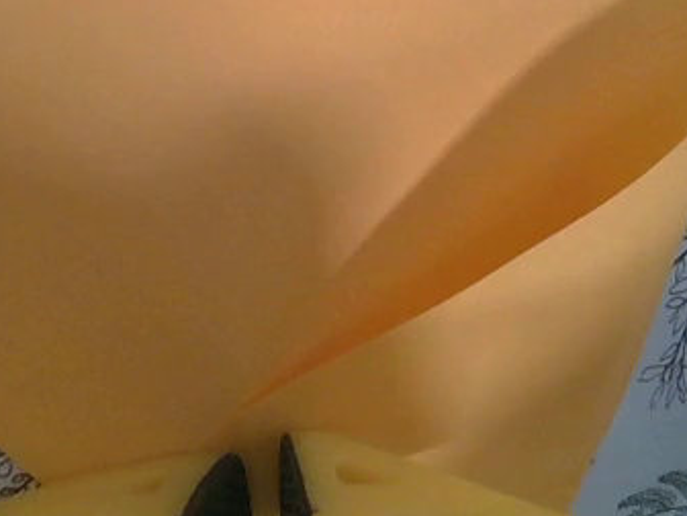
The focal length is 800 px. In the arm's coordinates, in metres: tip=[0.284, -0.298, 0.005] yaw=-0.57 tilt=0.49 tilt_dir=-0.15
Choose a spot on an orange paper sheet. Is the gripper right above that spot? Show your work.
Orange paper sheet: pixel (227, 66)
Where the gripper would land: (243, 467)
Gap right in the picture ≈ -0.002 m
Gap up in the picture ≈ 0.047 m
Picture right, in the arm's axes = (cos(yaw), sin(yaw)) = (cos(-0.57), sin(-0.57)) = (0.842, -0.540)
Picture up, in the arm's axes = (-sin(yaw), cos(yaw)) = (0.540, 0.842)
Move = gap right * picture right + gap up * picture up = -0.002 * (0.842, -0.540) + 0.047 * (0.540, 0.842) = (0.024, 0.041) m
New position = tip + move = (0.284, -0.298) + (0.024, 0.041) = (0.308, -0.257) m
Distance to move = sqrt(0.024^2 + 0.041^2) = 0.048 m
Lined up (within 0.02 m)? 0.048 >= 0.02, so no
